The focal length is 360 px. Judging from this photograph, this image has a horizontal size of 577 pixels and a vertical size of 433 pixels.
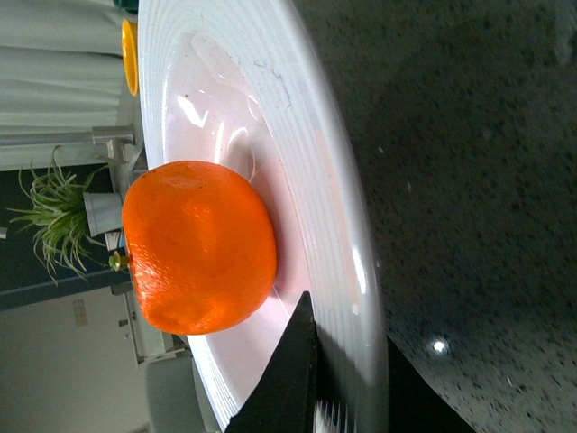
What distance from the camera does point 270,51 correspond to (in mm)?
69

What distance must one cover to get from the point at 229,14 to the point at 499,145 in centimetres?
9.8

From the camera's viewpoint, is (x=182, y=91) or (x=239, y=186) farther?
(x=182, y=91)

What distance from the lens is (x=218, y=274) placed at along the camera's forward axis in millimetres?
136

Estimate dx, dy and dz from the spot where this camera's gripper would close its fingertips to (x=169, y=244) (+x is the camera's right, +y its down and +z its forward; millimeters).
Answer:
(-52, -14, 31)

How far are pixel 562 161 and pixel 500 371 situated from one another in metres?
0.083

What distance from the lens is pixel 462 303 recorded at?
147 mm

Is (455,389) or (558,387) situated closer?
(558,387)

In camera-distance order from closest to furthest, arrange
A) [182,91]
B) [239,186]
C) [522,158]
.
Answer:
[522,158] → [239,186] → [182,91]

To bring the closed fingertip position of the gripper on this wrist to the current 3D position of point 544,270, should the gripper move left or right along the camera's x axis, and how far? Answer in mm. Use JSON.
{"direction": "right", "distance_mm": 77}

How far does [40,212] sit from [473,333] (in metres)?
1.649

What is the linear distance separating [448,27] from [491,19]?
1.6 centimetres

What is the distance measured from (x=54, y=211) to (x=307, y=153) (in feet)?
5.273

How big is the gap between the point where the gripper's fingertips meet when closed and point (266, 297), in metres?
0.065

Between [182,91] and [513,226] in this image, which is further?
[182,91]

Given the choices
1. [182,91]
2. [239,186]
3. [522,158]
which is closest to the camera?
[522,158]

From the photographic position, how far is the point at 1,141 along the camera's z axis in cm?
76.9

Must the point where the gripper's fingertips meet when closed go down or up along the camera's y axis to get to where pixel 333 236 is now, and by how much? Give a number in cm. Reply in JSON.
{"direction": "up", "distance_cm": 2.0}

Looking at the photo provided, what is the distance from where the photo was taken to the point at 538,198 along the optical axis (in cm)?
11.5

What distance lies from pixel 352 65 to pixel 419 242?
0.310 ft

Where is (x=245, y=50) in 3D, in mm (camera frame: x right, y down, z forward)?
(-9, -37, 78)

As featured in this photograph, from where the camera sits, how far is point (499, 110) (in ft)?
0.397

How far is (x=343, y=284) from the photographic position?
0.217ft

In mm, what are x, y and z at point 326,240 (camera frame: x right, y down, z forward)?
(7, 4, 68)

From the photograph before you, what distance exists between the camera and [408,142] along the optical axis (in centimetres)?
15.7

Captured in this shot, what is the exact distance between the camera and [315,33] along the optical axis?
0.662 feet

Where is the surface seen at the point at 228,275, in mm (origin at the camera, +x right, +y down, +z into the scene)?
(-23, 21, 138)
